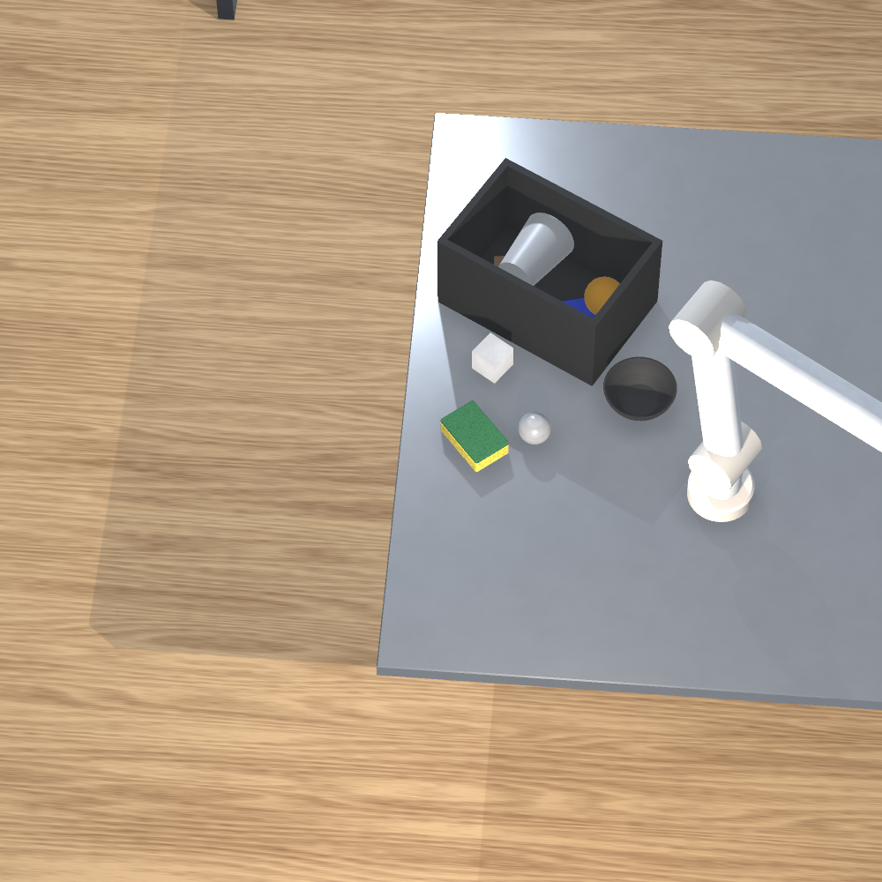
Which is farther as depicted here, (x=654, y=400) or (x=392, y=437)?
(x=392, y=437)

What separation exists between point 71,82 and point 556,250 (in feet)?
5.571

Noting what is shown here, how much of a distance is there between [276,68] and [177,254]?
1.636 ft

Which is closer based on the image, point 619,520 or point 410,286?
point 619,520

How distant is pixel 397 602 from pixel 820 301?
89.2 centimetres

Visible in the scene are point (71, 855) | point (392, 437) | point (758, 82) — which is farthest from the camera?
point (758, 82)

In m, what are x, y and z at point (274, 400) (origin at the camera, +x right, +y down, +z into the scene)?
(-0.317, -0.076, 6.209)

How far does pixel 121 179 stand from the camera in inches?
255.62

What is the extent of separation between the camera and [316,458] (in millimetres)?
6140

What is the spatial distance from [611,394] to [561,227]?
0.948ft

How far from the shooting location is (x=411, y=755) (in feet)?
19.045

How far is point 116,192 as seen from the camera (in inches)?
254.93

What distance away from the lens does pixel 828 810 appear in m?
5.742

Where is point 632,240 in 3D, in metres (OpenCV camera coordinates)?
(0.308, -0.322, 5.228)

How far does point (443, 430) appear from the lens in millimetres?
5201

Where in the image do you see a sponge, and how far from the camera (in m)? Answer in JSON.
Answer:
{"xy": [474, 436], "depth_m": 5.169}

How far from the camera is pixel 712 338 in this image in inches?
186.81

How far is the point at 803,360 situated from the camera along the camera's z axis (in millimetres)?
4733

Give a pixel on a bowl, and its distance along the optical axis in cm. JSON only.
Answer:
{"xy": [639, 388], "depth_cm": 524.8}
